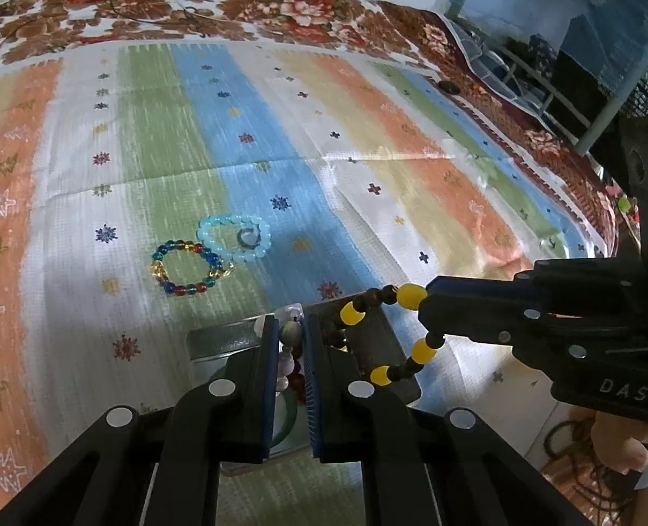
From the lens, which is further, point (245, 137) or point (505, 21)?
point (505, 21)

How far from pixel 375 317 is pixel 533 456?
292 millimetres

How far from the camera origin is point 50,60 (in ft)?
1.225

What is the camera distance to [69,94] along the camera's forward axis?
0.344 m

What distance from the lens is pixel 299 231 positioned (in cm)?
34.9

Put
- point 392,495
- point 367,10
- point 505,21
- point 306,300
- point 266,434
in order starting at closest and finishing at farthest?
point 392,495 → point 266,434 → point 306,300 → point 367,10 → point 505,21

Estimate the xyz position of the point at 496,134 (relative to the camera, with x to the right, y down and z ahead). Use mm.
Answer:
(494, -349, 785)

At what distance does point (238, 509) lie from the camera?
0.184m

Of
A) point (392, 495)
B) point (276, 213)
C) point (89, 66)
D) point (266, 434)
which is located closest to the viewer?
point (392, 495)

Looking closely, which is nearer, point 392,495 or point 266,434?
point 392,495

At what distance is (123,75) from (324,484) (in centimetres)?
62.0

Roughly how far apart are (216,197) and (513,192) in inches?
23.01

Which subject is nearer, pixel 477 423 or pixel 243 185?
pixel 477 423

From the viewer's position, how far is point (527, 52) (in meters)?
1.244

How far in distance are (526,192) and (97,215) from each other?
774mm

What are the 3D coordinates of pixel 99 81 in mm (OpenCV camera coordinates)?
(-358, -295, 382)

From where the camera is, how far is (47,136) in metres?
0.291

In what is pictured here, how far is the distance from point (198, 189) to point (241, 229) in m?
0.070

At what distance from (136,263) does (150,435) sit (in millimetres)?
243

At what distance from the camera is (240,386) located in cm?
8.3

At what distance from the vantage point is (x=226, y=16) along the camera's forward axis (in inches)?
26.66

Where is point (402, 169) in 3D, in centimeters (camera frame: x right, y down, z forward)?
(12.5, -14.4, 49.2)

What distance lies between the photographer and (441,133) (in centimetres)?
63.6
